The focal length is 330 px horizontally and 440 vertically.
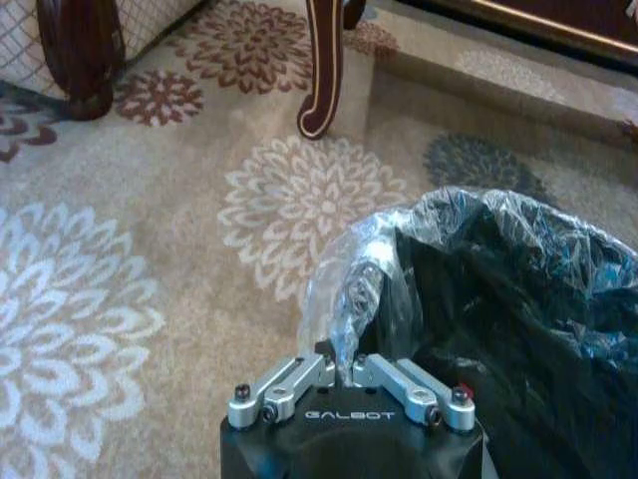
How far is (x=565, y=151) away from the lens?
102.5cm

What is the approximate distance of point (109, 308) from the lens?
1.582 ft

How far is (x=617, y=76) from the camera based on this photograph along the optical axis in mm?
1574

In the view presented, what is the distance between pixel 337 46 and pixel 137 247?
0.501 metres

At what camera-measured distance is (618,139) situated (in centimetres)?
115.0

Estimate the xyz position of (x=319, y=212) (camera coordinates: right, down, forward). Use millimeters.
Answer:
(-8, -44, 678)

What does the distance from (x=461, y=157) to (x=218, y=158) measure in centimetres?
64.2

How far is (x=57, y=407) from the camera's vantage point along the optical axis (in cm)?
40.0

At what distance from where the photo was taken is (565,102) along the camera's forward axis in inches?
49.70

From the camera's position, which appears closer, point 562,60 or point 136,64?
point 136,64

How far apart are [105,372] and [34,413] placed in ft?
0.247

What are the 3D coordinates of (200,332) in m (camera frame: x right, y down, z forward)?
(-0.185, 0.105, 0.487)

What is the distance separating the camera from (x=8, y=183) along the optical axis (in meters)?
0.578

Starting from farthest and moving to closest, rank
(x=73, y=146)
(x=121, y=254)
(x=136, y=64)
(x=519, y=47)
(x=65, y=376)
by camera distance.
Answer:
(x=519, y=47), (x=136, y=64), (x=73, y=146), (x=121, y=254), (x=65, y=376)

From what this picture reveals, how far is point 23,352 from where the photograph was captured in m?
0.428

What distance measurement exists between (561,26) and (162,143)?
82.5 cm

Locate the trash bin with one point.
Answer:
(517,329)

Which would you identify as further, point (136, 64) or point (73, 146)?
point (136, 64)
